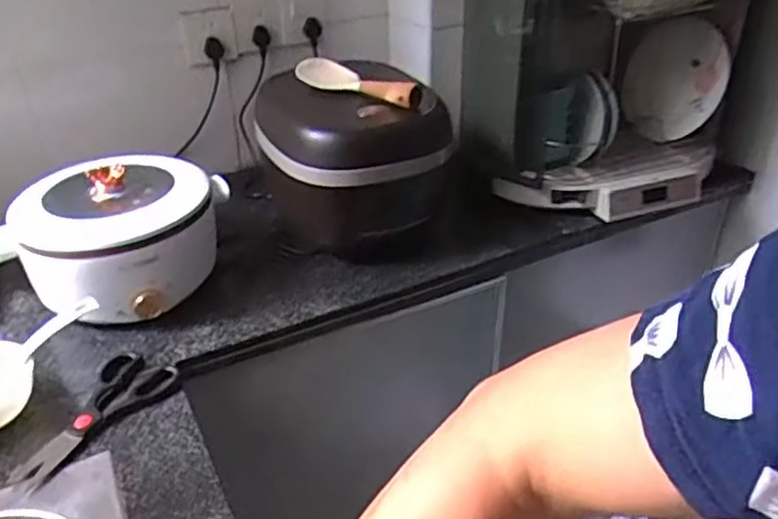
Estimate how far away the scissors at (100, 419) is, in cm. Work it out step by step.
Edge pixels: (8, 484), (177, 367)
True span parallel to the image plane: about 23.0 cm
Span in the image = sqrt((177 - 8)^2 + (484 - 367)^2) = 206 px
Focal length: about 660 px
Depth = focal length * true span / span in the image = 660 * 23.0 / 206 = 73.7 cm
